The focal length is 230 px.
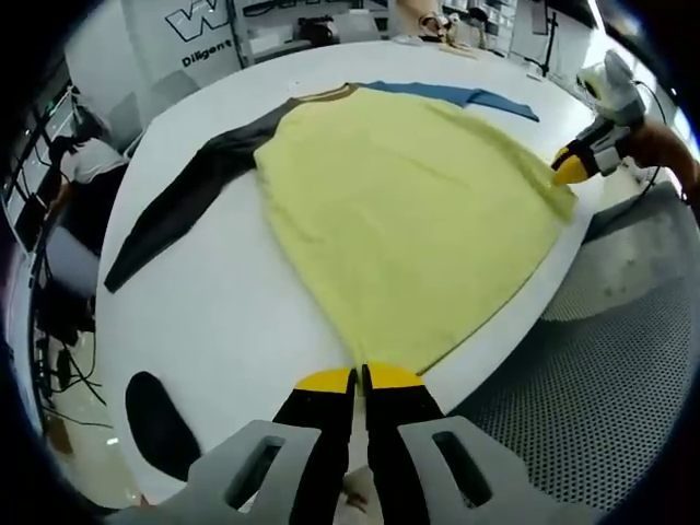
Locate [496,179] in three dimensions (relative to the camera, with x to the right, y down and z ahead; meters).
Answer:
(0.154, -0.090, 0.208)

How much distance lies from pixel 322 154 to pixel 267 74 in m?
0.583

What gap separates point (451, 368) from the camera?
136 millimetres

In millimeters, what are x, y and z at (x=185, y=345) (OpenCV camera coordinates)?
(-144, 70, 149)

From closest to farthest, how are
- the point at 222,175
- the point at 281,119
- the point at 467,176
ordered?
the point at 467,176
the point at 222,175
the point at 281,119

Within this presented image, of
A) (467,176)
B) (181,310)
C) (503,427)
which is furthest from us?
(467,176)

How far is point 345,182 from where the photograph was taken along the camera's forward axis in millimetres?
207

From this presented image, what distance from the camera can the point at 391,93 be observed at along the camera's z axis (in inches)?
12.89

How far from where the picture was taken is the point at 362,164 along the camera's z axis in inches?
8.66

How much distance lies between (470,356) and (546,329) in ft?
0.256

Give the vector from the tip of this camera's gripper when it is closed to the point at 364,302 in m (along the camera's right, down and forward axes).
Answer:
(0.009, -0.024, 0.028)

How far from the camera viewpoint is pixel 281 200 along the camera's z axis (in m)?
0.198

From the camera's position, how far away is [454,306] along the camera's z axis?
0.149 meters

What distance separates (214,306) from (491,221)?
251 millimetres

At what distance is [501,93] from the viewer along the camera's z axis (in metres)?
0.394

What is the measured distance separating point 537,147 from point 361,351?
1.367 feet

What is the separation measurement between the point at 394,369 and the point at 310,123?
0.309m

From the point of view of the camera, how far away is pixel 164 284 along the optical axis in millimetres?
177

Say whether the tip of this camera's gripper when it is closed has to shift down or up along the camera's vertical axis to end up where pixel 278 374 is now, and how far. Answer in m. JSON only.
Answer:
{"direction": "down", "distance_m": 0.026}

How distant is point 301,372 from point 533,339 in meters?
0.177

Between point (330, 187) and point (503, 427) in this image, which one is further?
point (330, 187)

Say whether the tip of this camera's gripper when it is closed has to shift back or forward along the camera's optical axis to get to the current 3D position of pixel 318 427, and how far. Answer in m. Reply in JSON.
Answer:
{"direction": "back", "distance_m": 0.063}

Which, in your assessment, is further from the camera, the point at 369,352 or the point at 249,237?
the point at 249,237

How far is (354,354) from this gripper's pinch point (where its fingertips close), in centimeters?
1.5

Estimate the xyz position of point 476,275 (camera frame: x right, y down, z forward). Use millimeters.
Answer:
(92, 10, 159)

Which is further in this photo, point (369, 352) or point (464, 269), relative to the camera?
point (464, 269)

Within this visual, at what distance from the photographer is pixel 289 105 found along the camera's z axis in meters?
0.320
